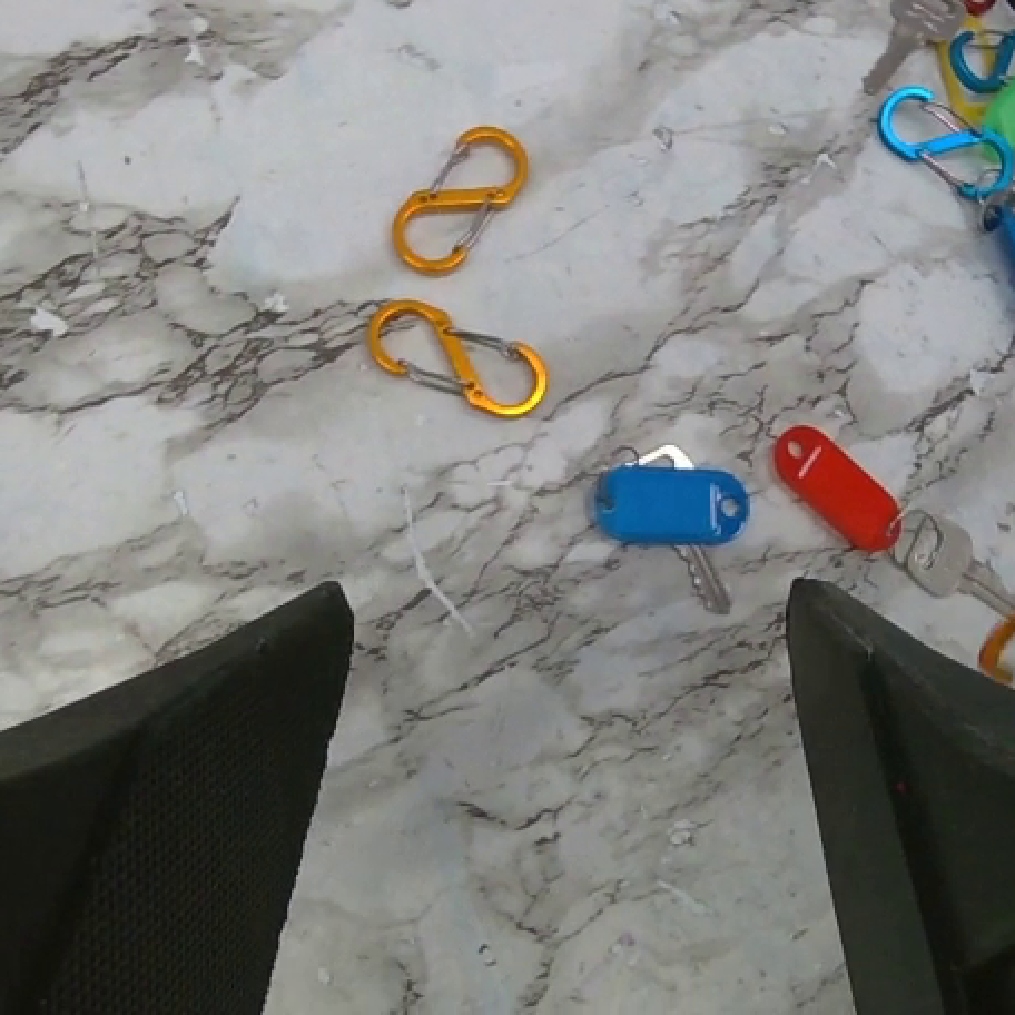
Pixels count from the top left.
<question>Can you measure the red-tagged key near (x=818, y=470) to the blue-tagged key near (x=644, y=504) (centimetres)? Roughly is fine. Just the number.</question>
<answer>6</answer>
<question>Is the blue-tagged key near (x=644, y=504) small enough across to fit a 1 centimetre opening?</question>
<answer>no</answer>
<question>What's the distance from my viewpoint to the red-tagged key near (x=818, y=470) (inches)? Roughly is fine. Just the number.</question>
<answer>11</answer>
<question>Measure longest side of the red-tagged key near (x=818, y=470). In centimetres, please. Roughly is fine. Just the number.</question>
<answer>5</answer>
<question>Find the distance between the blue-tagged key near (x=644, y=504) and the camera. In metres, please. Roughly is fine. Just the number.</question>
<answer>0.25</answer>
